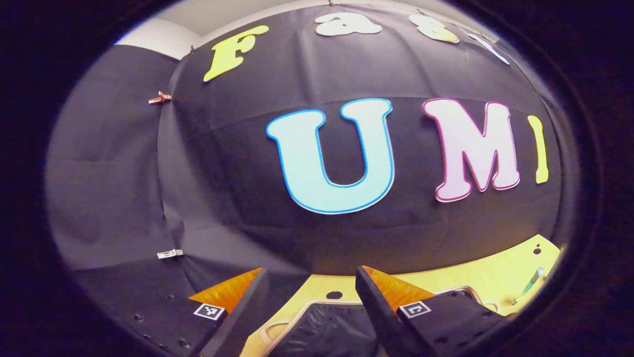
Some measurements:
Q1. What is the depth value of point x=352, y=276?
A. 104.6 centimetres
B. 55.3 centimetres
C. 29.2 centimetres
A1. B

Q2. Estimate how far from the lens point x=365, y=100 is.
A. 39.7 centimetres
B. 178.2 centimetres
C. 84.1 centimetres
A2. A

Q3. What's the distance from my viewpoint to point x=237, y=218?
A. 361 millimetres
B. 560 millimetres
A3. B

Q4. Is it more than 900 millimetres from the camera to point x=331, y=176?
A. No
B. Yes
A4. A

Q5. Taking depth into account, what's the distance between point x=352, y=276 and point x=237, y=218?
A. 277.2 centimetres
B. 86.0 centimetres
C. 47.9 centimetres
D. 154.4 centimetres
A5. C

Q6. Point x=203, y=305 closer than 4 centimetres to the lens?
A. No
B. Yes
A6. A

